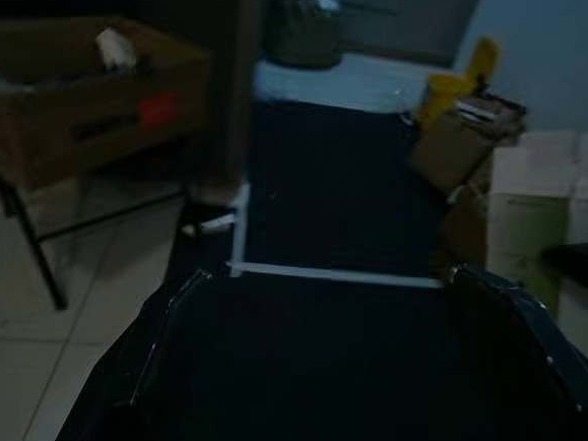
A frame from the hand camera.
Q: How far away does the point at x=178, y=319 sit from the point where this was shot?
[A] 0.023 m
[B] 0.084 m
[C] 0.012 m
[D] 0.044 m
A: [B]
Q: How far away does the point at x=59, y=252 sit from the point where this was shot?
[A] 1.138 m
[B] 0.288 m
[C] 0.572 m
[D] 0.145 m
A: [A]
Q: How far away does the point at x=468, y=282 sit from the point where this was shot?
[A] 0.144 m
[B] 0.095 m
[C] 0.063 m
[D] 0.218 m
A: [B]
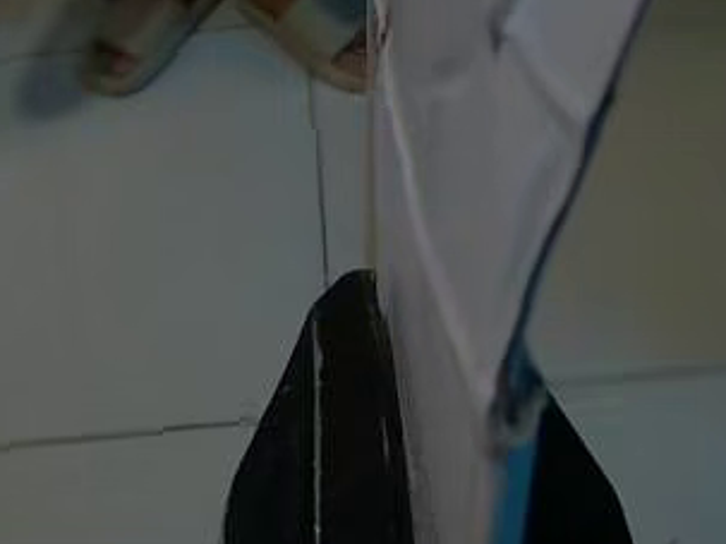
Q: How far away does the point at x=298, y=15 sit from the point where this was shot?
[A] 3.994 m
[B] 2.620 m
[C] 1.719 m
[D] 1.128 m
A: [D]
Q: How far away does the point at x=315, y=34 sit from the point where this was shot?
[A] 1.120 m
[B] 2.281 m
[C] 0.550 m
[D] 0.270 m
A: [A]
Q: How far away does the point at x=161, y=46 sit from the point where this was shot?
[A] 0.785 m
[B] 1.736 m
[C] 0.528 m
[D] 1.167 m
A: [D]
